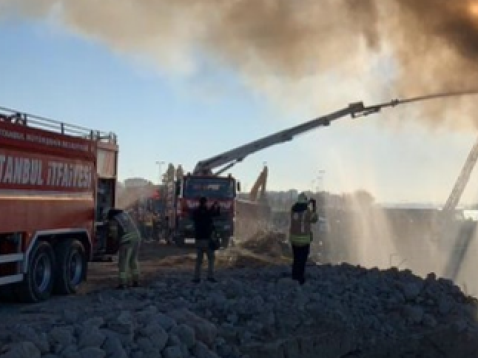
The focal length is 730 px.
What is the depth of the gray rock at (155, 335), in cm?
826.6
